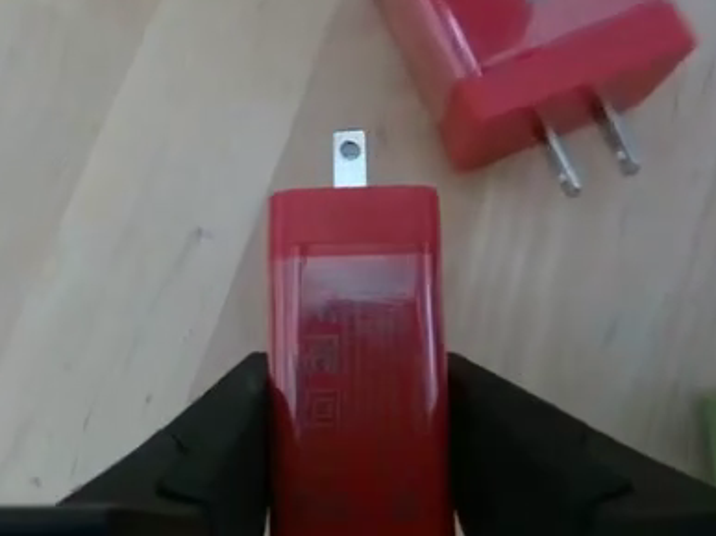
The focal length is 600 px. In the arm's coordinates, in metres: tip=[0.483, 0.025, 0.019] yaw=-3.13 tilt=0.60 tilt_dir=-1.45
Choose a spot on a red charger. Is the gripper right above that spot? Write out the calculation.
Red charger: at (358, 365)
Going straight down, the gripper lands at: (348, 372)
Error right in the image ≈ 0.001 m
Error up in the image ≈ 0.000 m
Image right, in the arm's axes = (cos(yaw), sin(yaw)) = (cos(-3.13), sin(-3.13)) = (-1.000, -0.012)
Image up, in the arm's axes = (-sin(yaw), cos(yaw)) = (0.012, -1.000)
Move = error right × image right + error up × image up = 0.001 × (-1.000, -0.012) + 0.000 × (0.012, -1.000) = (-0.001, 0.000) m
New position = tip + move = (0.483, 0.025) + (-0.001, 0.000) = (0.482, 0.025) m
Distance to move = √((-0.001)² + 0.000²) = 0.001 m
Lined up (within 0.02 m)? 0.001 < 0.02, so yes
